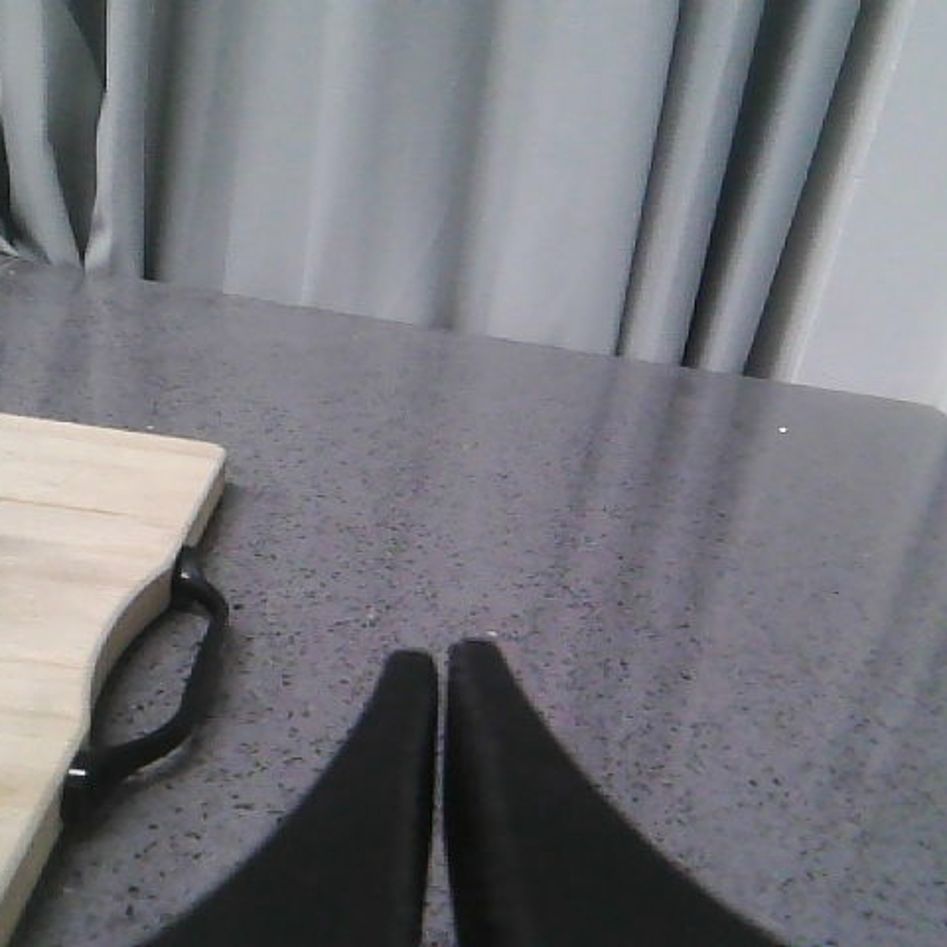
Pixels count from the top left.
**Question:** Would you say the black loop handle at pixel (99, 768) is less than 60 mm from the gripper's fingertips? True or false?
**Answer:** False.

